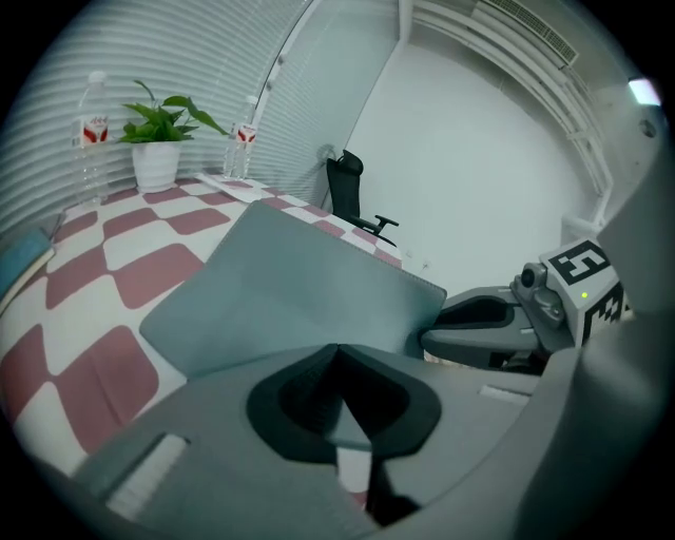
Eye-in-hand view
sensor-to-surface at x=311, y=212 distance: 36.5 centimeters.
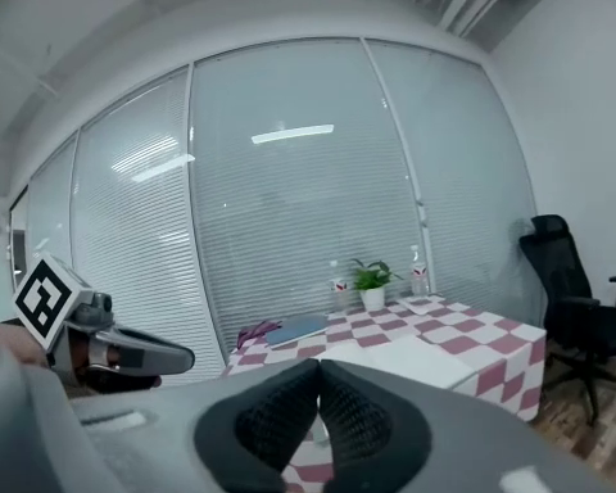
sensor-to-surface at x=321, y=441 distance: 22.2 centimeters.
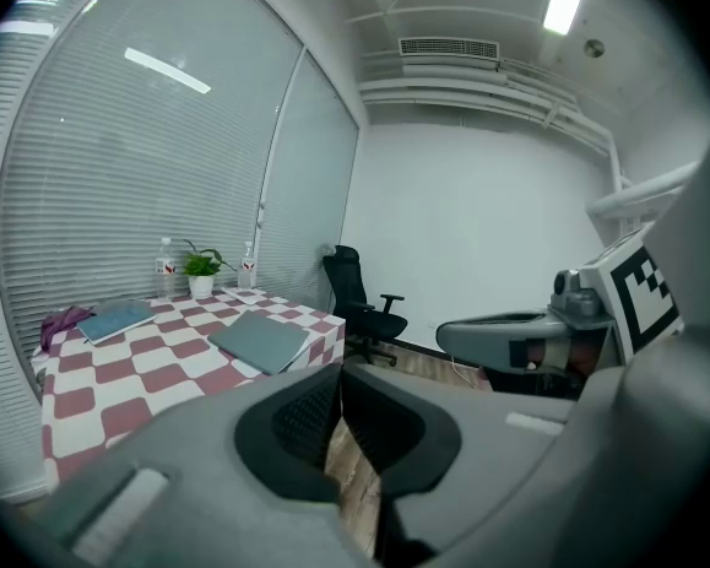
sensor-to-surface at x=228, y=211 distance: 70.7 centimeters.
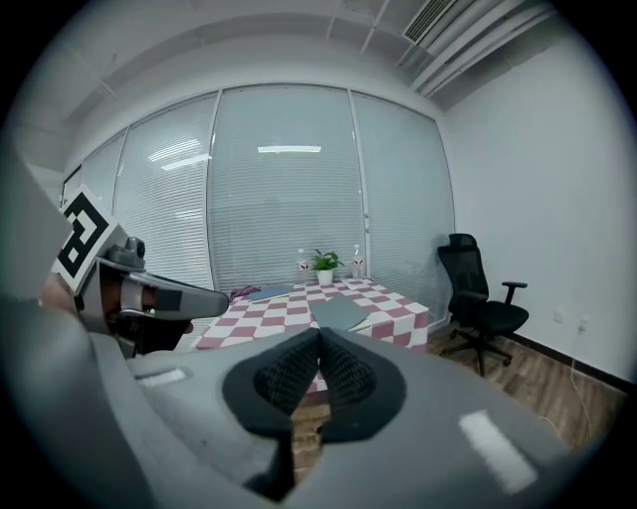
sensor-to-surface at x=332, y=146 distance: 95.6 centimeters.
